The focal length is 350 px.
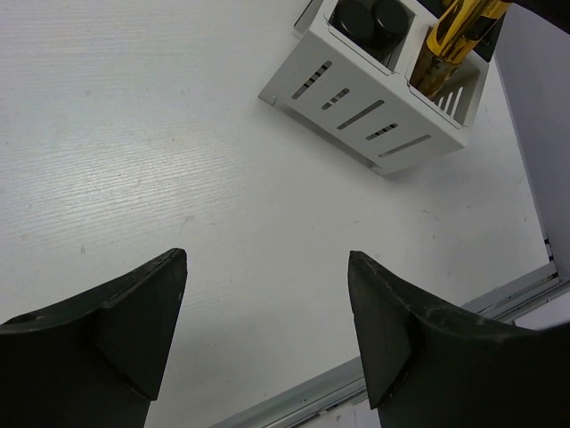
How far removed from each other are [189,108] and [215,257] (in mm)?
161

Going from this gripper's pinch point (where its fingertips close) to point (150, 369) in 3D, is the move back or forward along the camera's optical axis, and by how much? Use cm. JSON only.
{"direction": "back", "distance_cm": 3.9}

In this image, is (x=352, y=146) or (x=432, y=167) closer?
(x=352, y=146)

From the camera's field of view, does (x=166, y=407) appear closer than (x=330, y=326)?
Yes

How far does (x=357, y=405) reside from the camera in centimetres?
40.4

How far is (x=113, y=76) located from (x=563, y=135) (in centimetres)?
65.9

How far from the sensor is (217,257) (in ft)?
1.205

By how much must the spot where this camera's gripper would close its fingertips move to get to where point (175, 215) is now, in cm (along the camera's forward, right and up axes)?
(20.6, -9.9, 1.9)

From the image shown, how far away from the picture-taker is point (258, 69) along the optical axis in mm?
407

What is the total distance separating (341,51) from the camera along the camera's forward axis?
0.293 metres

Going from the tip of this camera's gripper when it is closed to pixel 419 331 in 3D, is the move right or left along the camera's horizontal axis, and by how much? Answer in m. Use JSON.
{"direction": "right", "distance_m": 0.035}

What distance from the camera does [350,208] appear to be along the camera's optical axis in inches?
17.10

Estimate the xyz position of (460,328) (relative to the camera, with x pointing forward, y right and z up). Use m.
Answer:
(0.067, 0.036, -0.022)

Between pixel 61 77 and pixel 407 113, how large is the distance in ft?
1.084

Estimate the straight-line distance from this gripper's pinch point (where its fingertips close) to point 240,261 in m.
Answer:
0.231

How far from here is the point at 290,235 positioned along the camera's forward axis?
400 mm

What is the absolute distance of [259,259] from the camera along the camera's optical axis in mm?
384

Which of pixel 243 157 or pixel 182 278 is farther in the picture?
pixel 243 157

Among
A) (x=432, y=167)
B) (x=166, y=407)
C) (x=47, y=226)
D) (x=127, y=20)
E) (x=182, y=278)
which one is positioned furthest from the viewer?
(x=432, y=167)

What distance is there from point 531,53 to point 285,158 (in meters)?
0.481

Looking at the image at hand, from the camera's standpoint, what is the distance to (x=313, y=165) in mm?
421

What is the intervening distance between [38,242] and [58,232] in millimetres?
18

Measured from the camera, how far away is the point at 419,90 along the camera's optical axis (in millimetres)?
354

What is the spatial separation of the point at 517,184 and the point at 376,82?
1.300 feet

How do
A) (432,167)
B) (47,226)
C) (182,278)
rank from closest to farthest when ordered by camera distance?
(182,278)
(47,226)
(432,167)

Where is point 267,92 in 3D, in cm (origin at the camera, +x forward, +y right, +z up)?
(38.8, -1.2, 13.9)

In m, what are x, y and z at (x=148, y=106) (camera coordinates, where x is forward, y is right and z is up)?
(0.356, -0.133, 0.113)
